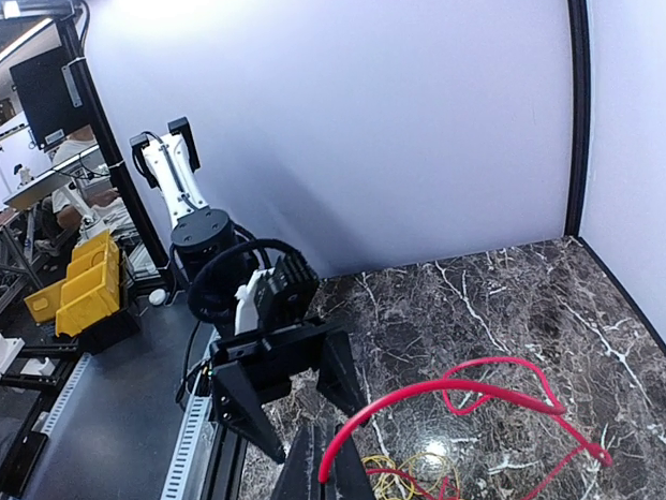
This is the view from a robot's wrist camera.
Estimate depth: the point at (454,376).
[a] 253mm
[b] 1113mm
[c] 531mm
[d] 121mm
c

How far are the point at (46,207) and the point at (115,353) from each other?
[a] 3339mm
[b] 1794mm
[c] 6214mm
a

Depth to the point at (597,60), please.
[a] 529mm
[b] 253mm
a

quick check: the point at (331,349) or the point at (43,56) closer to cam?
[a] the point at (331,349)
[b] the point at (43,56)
a

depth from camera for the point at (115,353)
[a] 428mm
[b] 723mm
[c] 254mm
b

